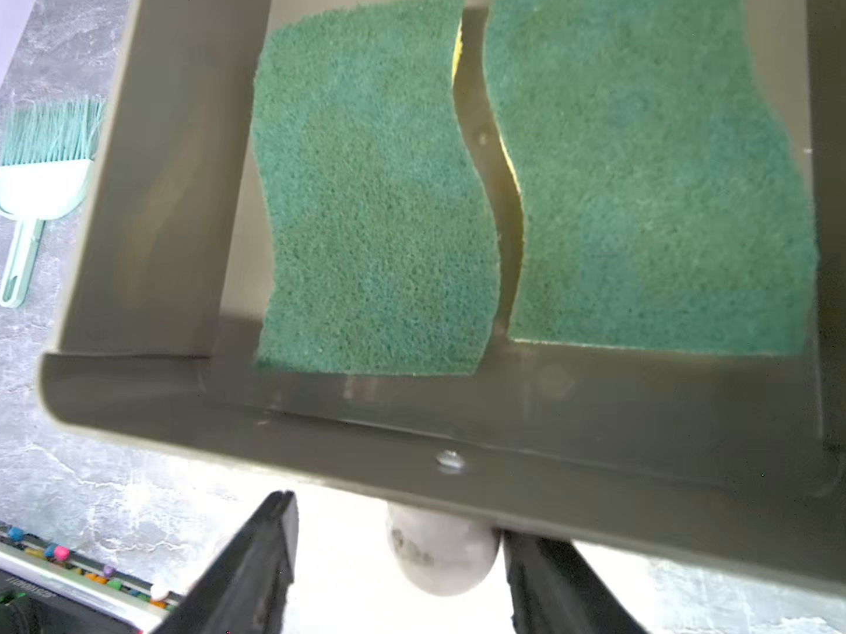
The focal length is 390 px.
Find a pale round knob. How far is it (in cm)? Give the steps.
Location: (438, 559)
Opposite edges: (387, 543), (492, 565)
Size in pixels = sqrt((492 - 387)**2 + (565 - 543)**2) = 107 px
True size ~ 2.4 cm
Depth = focal length * true size / size in pixels = 390 * 2.4 / 107 = 8.7 cm
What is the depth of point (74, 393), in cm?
9.7
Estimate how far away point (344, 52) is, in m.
0.133
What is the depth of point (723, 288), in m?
0.100
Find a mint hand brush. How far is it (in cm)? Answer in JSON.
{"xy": [42, 183], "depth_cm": 37.9}
